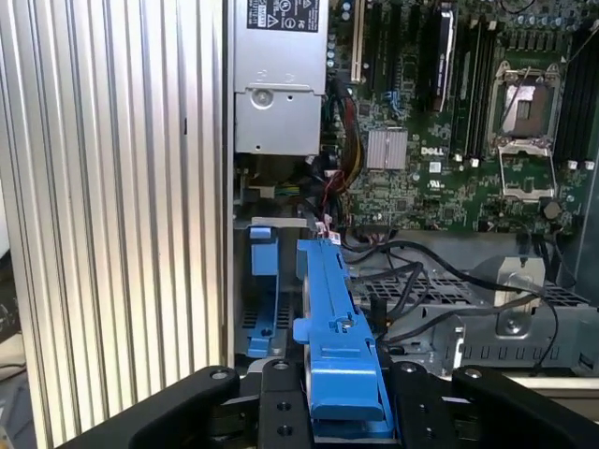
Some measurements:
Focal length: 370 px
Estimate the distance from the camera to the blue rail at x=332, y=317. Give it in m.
0.135 m
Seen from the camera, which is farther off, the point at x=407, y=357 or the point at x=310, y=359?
The point at x=407, y=357
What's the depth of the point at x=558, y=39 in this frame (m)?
0.409 m
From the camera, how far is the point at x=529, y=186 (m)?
0.445 m
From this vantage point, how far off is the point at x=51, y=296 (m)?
0.495 m
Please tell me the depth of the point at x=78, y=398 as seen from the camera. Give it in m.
0.516 m
